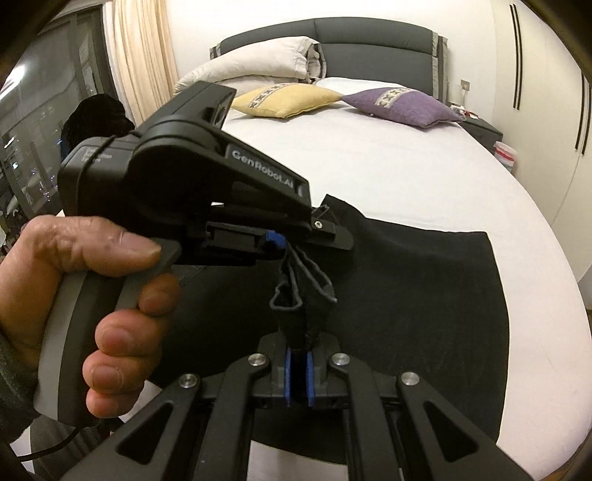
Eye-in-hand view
is the white bed @ column 369, row 166 further away than 100 cm from cam
Answer yes or no. no
At which pixel can you see a rolled duvet, and how far away, in cm? column 252, row 63, 104 cm
Find the purple pillow and give the pixel. column 400, row 105
Which is further into the scene, the point at column 303, row 111 or the point at column 228, row 376? Use a full sentence. Looking at the point at column 303, row 111 and the point at column 228, row 376, the one further back is the point at column 303, row 111.
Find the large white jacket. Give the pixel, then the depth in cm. I can't see the large white jacket here.
Give me the depth of the point at column 450, row 100. A rough figure will do. Use a full sentence. The distance from the camera to the point at column 450, row 100 is 130 cm.
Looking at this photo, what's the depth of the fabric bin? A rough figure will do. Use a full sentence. This image doesn't seem to have a fabric bin in it.
How far do you reckon the point at column 417, row 394 is from the yellow pillow @ column 285, row 100? A rough figure will do. Use a full sentence. The Euclidean distance from the point at column 417, row 394 to the yellow pillow @ column 285, row 100 measures 98 cm.
